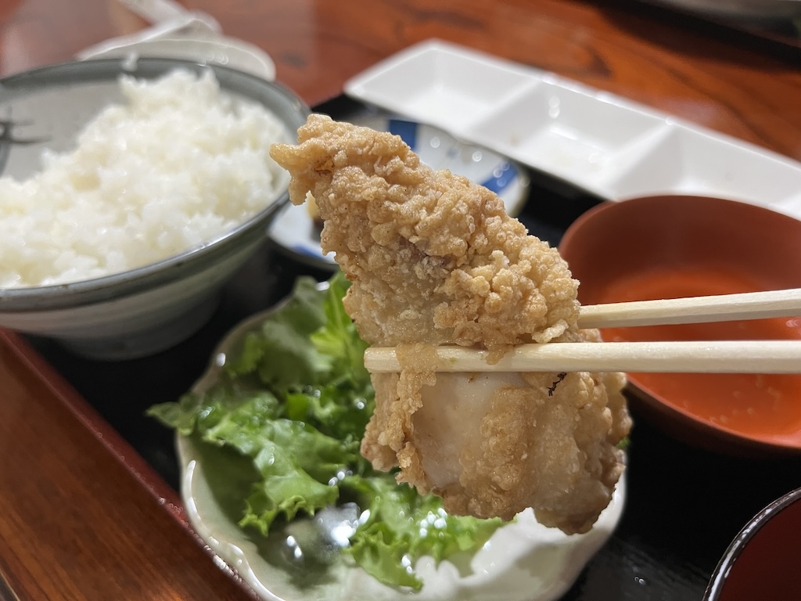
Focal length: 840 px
whats closer to the camera the fried chicken piece at [463, 300] or the curly lettuce at [316, 437]
Reply in plain English.
For the fried chicken piece at [463, 300] versus the curly lettuce at [316, 437], closer to the camera is the fried chicken piece.

will need to grip the fried chicken piece at [463, 300], how wide is it
Reply in plain English.
The fried chicken piece at [463, 300] has a width of 4.3 cm.

How long is the fried chicken piece at [463, 300], as best you can tell? Reply in plain English.
A ruler laid along the fried chicken piece at [463, 300] would read about 9.5 cm.

